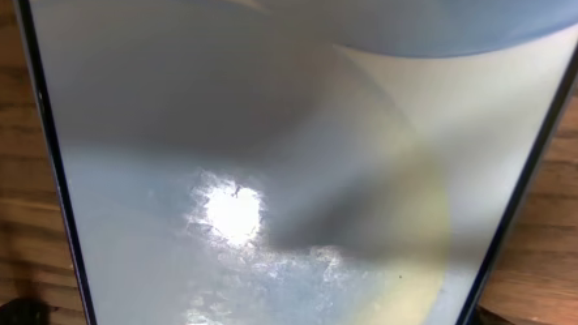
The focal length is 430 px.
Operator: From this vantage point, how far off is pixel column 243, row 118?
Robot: approximately 6.8 cm
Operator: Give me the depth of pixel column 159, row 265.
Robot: approximately 8.2 cm
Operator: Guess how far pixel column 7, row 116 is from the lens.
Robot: approximately 6.7 cm
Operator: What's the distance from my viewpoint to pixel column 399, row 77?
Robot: approximately 6.7 cm
